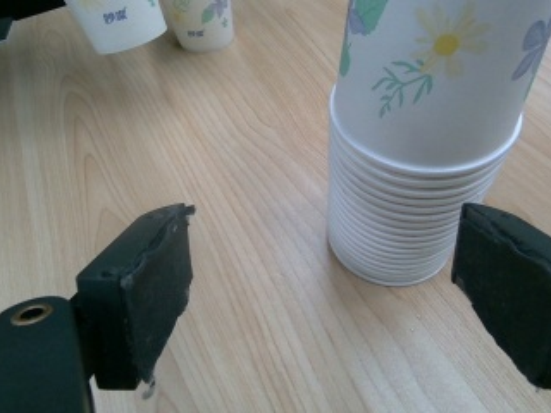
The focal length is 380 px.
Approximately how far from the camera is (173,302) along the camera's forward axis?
0.281 ft

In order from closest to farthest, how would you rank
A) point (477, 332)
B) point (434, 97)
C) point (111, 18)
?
1. point (434, 97)
2. point (477, 332)
3. point (111, 18)

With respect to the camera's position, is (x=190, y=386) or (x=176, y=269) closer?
(x=176, y=269)

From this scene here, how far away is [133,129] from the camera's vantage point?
0.978ft

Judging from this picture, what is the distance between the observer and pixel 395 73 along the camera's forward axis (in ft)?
0.353

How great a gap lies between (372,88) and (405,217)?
0.186 ft

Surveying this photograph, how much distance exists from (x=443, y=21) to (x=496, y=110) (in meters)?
0.036

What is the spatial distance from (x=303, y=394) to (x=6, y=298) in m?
0.180

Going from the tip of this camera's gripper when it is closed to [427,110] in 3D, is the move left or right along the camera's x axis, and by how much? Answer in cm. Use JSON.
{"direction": "right", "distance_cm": 3.2}

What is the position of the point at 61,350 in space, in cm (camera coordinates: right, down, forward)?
(-3.2, 2.1, 5.6)

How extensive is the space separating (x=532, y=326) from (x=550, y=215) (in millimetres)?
187

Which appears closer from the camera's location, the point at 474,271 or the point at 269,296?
the point at 474,271

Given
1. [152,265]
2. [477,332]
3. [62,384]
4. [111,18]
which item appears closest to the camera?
[62,384]

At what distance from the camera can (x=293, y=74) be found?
31.8 centimetres

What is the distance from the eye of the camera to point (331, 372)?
17.9 cm

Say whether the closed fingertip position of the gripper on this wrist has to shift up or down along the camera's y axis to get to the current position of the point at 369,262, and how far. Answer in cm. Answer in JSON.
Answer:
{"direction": "down", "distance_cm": 2.2}

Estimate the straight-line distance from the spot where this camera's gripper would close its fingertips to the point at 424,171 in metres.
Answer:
0.043

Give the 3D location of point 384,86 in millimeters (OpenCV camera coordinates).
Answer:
(33, -36, 112)

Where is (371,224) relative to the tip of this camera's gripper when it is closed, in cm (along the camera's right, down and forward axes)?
(2.8, 0.1, 5.0)

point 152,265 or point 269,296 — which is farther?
point 269,296

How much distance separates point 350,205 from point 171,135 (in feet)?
0.582

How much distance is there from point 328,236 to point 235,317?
0.070m

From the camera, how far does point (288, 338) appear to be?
7.53 inches

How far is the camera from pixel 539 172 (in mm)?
232

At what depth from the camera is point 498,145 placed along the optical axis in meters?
0.125

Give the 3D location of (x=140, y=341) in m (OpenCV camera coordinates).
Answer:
(-0.025, 0.025, 0.070)

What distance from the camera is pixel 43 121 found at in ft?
1.039
